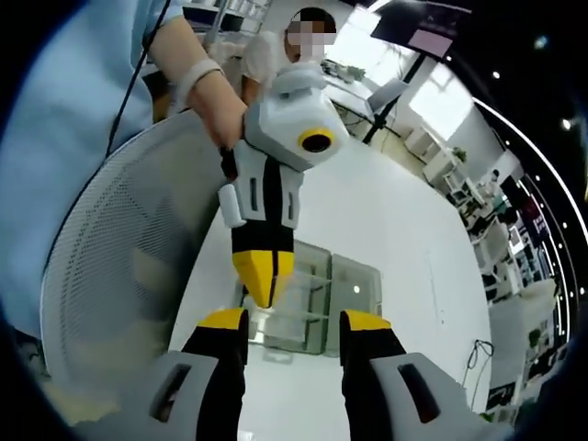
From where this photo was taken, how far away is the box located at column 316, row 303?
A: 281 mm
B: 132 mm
A
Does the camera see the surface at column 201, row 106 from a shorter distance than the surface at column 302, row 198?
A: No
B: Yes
B
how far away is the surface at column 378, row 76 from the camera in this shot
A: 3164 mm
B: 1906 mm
A
